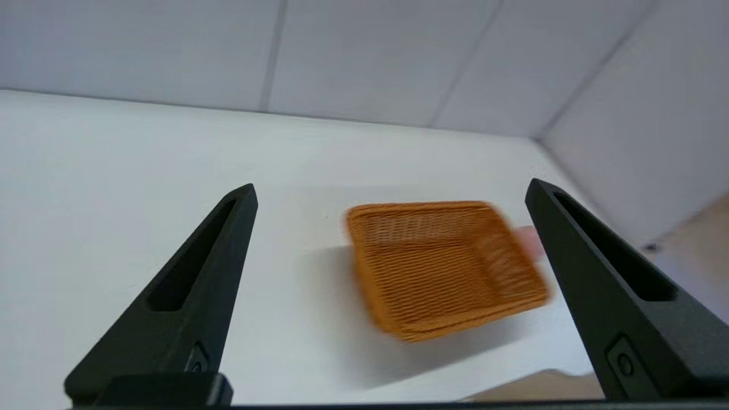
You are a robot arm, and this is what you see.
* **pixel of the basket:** (444, 265)
